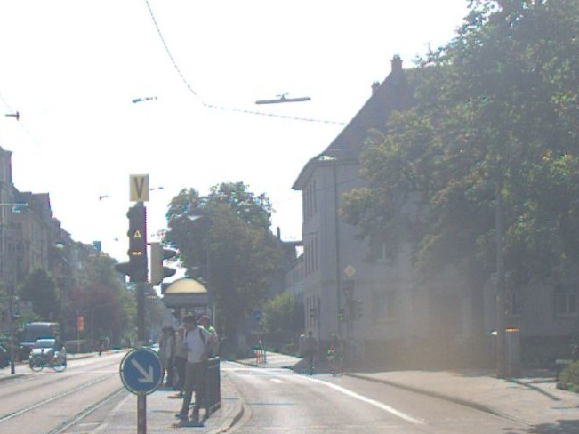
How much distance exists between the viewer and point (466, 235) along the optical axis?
188 feet

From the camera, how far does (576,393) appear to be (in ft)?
102

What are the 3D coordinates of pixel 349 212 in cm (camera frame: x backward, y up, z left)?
(-7137, 19, -293)

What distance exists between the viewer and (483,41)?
95.8 ft

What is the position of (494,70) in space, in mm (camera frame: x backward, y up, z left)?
(-29571, 2823, -4150)

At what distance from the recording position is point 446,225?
191 feet

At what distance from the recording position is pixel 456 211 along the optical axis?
56.0 meters

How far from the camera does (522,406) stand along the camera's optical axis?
2889 centimetres

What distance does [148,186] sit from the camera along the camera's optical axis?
2176 cm

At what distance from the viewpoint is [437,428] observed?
23.9 metres

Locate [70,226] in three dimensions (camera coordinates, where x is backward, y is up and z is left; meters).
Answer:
(-21.17, -0.14, 3.23)

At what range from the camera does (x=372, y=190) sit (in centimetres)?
7268
